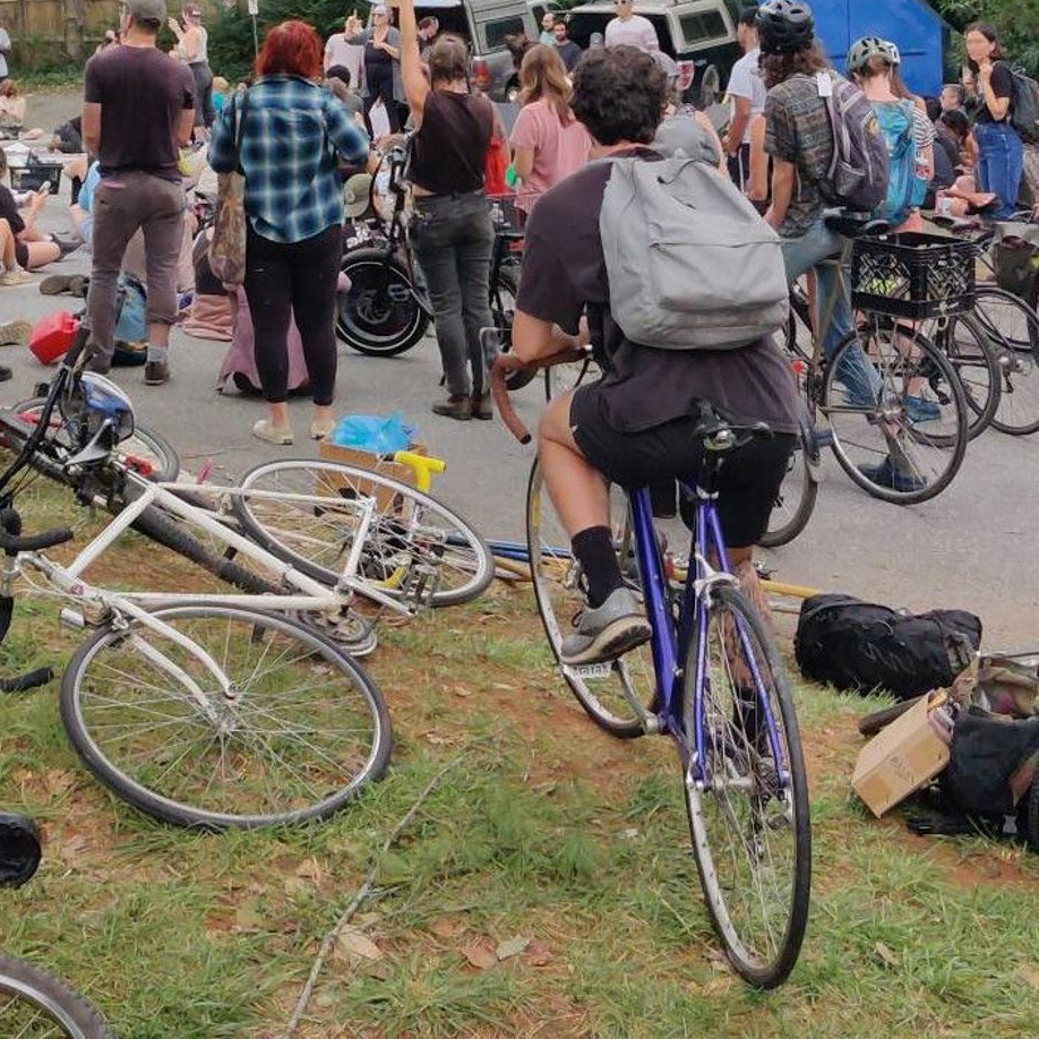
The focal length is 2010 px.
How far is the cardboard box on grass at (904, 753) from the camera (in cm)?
510.5
